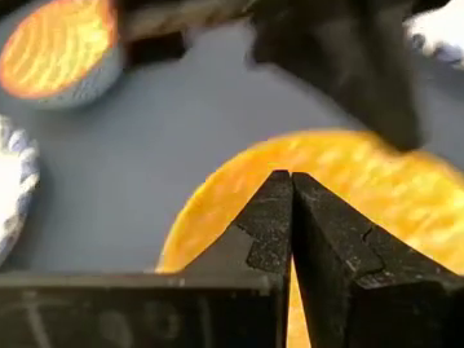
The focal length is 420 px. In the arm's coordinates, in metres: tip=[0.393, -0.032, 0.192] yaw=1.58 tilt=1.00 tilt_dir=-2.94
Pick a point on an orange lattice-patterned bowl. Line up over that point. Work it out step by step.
Orange lattice-patterned bowl: at (61, 57)
Where the gripper would land: (357, 320)
Offset right in the image ≈ -0.234 m
Offset up in the image ≈ 0.222 m
Image right, in the arm's axes = (cos(yaw), sin(yaw)) = (cos(1.58), sin(1.58)) = (-0.009, 1.000)
Image up, in the arm's axes = (-sin(yaw), cos(yaw)) = (-1.000, -0.009)
Move = offset right × image right + offset up × image up = -0.234 × (-0.009, 1.000) + 0.222 × (-1.000, -0.009) = (-0.220, -0.236) m
Target = tip + move = (0.393, -0.032) + (-0.220, -0.236) = (0.173, -0.268) m
Length of the move = √((-0.220)² + (-0.236)²) = 0.323 m
Lined up already (within 0.02 m)? 0.323 ≥ 0.02, so no
